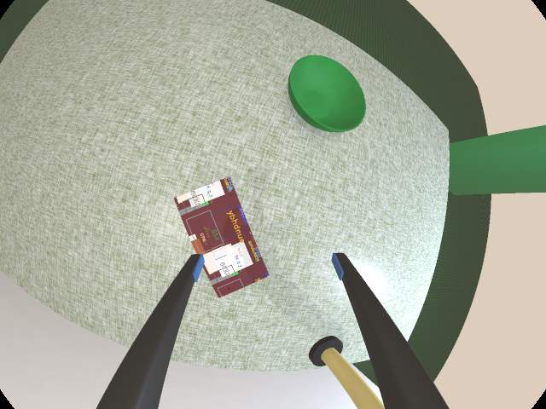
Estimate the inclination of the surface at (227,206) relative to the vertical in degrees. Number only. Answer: 90
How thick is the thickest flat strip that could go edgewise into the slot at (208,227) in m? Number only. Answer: 0.021
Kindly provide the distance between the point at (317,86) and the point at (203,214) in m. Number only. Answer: 0.359
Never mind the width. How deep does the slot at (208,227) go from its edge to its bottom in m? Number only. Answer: 0.003
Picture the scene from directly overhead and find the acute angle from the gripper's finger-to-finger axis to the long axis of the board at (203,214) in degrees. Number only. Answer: 69
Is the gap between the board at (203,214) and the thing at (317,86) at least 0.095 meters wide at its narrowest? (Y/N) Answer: Y
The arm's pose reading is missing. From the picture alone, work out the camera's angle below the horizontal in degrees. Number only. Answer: 73
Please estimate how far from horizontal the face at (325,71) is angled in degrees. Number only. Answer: 63
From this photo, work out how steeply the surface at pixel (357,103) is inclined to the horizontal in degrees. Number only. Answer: 72
